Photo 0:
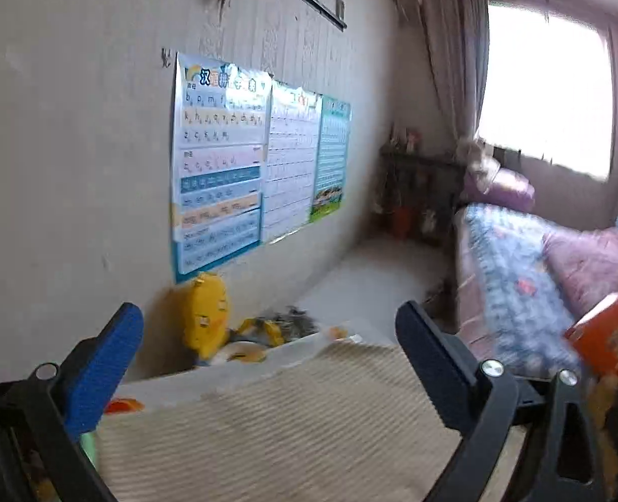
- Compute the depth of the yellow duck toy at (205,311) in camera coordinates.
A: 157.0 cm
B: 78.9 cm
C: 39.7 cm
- B
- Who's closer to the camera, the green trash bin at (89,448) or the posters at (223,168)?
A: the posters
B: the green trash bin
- B
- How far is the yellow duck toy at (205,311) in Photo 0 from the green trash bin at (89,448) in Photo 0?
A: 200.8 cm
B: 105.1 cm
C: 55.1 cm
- C
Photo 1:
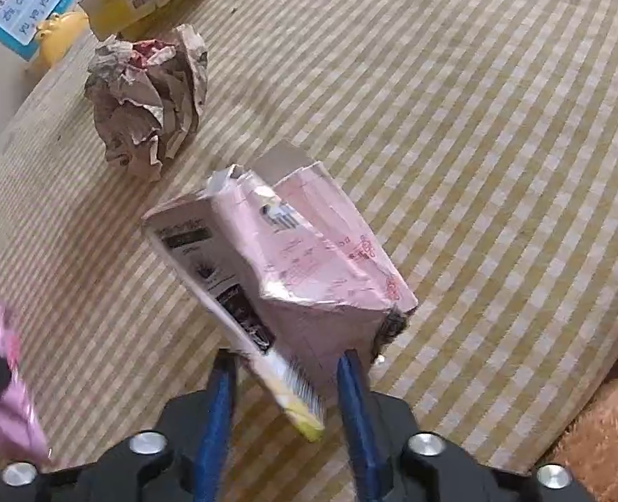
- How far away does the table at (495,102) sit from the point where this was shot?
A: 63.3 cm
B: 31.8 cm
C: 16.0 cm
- C
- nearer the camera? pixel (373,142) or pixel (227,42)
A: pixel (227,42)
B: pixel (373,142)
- B
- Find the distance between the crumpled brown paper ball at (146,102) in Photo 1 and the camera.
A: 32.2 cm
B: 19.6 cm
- B
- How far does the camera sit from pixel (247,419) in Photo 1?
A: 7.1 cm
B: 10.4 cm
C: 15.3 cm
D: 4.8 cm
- C
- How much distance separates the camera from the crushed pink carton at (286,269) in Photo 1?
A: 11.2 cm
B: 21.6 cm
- A
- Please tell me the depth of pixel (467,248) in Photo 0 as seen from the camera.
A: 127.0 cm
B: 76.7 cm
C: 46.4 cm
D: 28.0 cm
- A
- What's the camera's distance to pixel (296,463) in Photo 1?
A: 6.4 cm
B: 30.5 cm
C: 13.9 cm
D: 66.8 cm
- C
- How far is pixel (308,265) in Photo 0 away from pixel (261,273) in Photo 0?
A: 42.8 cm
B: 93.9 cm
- A
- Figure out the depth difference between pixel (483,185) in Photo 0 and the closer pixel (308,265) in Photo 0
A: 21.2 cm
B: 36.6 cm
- B
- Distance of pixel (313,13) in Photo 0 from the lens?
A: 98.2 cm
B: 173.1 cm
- A
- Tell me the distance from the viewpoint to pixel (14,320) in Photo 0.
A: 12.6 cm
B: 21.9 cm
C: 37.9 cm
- C
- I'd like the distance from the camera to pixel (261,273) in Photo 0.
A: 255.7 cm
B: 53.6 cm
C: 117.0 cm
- C
